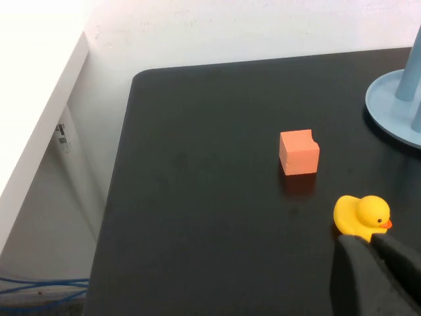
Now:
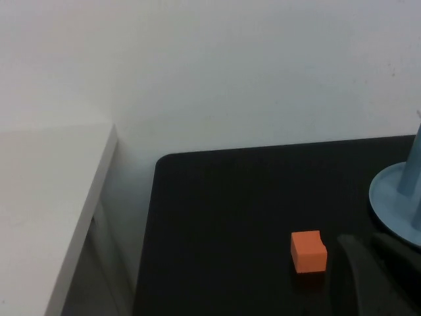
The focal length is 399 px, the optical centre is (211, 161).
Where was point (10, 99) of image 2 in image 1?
out of view
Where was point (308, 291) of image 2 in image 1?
[297, 191]
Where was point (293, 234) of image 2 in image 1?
[282, 133]
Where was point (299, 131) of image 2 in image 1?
[290, 42]
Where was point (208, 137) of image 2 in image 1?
[189, 50]
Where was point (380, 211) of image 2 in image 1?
[378, 115]
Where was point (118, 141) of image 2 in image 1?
[88, 53]
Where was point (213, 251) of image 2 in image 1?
[193, 157]
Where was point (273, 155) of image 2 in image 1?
[262, 68]
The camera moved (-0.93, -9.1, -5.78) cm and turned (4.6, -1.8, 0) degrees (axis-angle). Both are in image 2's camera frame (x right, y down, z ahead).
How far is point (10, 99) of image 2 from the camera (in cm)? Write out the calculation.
Match in image 1: out of view, so can't triangulate
Depth by eye ≈ 71.7 cm
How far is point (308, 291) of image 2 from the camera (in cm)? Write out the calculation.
Match in image 1: (297, 191)
Lens distortion: small
Without the rotation = (297, 191) rotated by (-4.6, 1.8, 0) degrees = (311, 224)
Disparity in y = 224 − 291 = -67 px
Pixels from centre = 224 − 161 = 63 px
Depth = (focal length × move down − pixels from centre × move ahead) ÷ disparity = (399 × (-9.1) − 63 × (-5.78)) ÷ (-67) = (-3630.9 − (-364.14)) ÷ (-67) = -3266.76 ÷ (-67) = 48.8 cm
